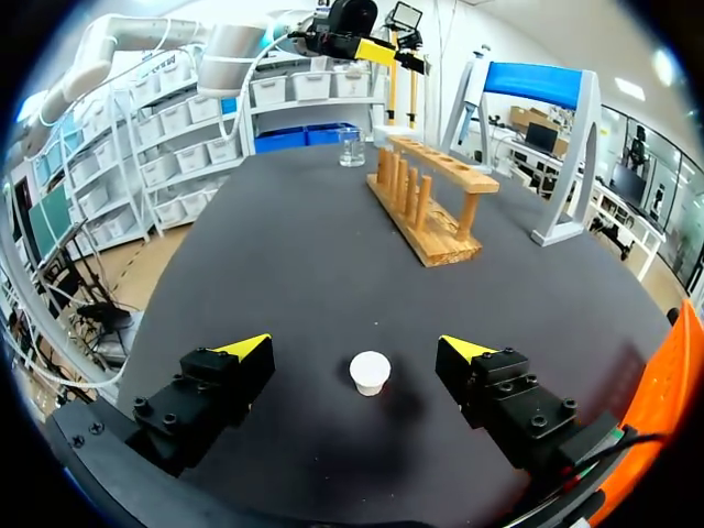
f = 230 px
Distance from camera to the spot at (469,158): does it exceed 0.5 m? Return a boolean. true
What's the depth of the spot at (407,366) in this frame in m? Relative to the camera, the spot at (407,366) sits at a depth of 0.133 m.
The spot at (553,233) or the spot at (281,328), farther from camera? Comparing the spot at (281,328) and the spot at (553,233), the more distant object is the spot at (553,233).
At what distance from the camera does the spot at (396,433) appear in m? The camera depth at the spot at (396,433) is 0.098 m.
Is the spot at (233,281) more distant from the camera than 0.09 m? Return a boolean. true
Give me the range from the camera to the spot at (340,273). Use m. Looking through the camera, the spot at (340,273) is about 0.209 m away.
